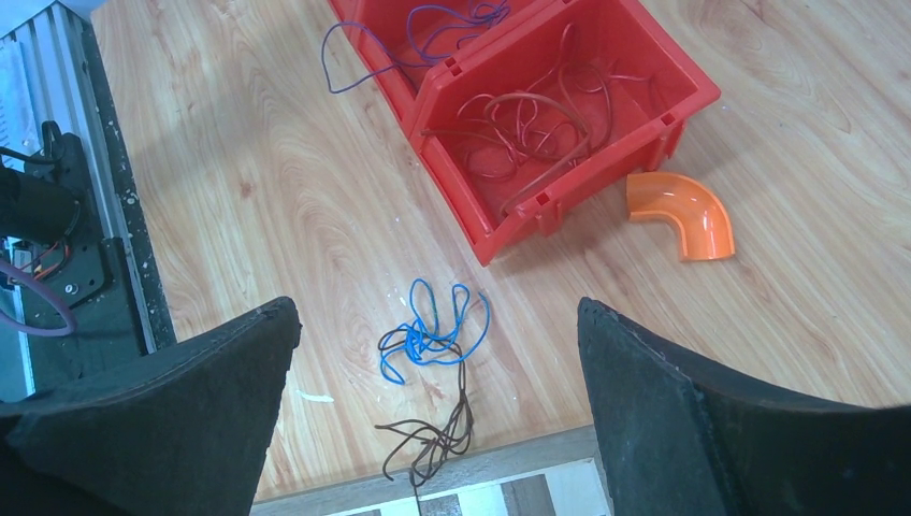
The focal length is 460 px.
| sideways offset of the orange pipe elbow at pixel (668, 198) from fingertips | 16.1 cm to the right |
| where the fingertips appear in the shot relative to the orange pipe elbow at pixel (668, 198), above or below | below |
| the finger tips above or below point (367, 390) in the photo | above |
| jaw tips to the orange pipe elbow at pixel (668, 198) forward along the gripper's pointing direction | 16.0 cm |
